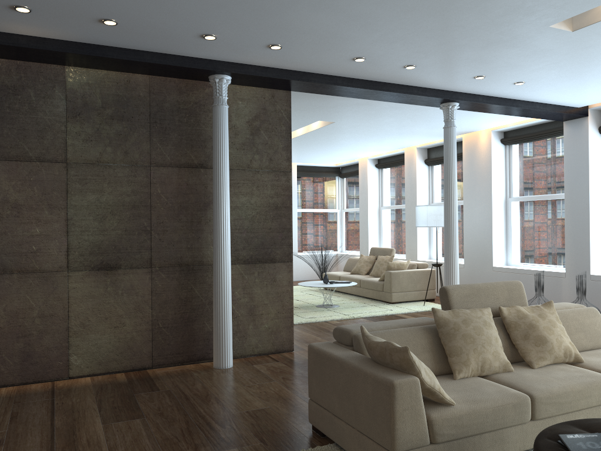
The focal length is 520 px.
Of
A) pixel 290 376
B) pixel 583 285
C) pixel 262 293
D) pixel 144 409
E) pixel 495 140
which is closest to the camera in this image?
pixel 144 409

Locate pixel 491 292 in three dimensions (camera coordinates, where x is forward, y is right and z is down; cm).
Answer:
(393, 144, 51)

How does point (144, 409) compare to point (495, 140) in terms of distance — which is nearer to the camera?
point (144, 409)

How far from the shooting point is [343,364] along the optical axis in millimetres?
3122

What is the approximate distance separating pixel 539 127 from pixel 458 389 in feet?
21.3

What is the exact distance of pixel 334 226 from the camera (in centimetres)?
1415

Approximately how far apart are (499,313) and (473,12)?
228cm

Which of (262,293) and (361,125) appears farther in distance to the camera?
(361,125)

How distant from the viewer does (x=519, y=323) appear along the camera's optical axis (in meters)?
3.78

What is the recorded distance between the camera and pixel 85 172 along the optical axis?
4890mm

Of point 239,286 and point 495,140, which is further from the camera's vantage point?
point 495,140

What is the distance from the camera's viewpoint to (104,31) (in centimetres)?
424

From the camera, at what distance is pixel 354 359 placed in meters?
3.13

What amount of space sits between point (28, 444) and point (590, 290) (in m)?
7.04

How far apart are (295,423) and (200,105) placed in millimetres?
3274

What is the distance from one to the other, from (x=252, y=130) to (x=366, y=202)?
23.7ft

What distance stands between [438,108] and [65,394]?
5647mm

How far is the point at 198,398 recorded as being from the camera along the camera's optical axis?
4239 millimetres

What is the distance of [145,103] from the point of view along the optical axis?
513 cm

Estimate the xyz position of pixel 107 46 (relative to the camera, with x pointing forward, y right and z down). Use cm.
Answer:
(457, -169, -157)

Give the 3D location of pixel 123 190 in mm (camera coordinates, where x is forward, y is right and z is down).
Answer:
(5034, -1712, -338)

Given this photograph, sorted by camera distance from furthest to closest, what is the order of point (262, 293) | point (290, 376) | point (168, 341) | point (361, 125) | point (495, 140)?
1. point (495, 140)
2. point (361, 125)
3. point (262, 293)
4. point (168, 341)
5. point (290, 376)

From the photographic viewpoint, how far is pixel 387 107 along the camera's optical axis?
23.2ft
